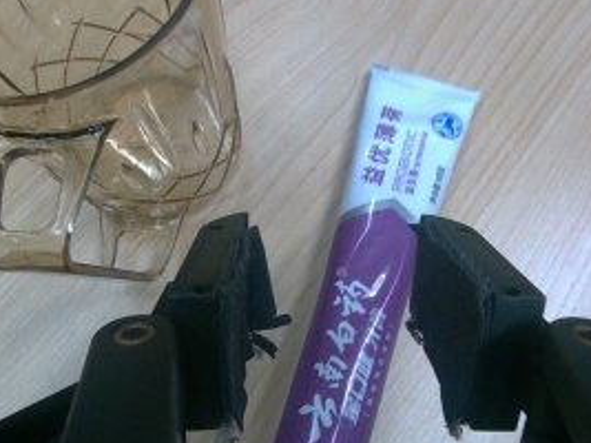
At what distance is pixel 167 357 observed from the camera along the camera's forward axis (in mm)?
66

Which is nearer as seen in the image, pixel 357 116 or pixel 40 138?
pixel 40 138

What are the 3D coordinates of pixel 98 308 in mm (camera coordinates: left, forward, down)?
(76, 184, 34)

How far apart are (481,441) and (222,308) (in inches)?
5.40

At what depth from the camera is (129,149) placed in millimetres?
127

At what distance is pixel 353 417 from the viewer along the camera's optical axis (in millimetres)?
148

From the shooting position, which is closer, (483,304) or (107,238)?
(483,304)

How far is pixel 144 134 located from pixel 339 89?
109 mm

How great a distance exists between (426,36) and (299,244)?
0.365 ft

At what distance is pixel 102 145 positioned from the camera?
11.3 centimetres

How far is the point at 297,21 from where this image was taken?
22.1 cm

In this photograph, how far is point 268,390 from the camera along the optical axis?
17.4cm

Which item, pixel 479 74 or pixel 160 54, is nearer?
pixel 160 54

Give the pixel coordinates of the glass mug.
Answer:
[85,107]

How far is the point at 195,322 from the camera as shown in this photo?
0.07 m

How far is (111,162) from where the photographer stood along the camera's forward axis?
5.10 inches

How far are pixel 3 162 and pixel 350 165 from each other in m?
0.12

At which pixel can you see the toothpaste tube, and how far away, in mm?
(368, 306), 159 mm

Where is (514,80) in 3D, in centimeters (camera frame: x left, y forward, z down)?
(-9.5, 21.1, -6.1)
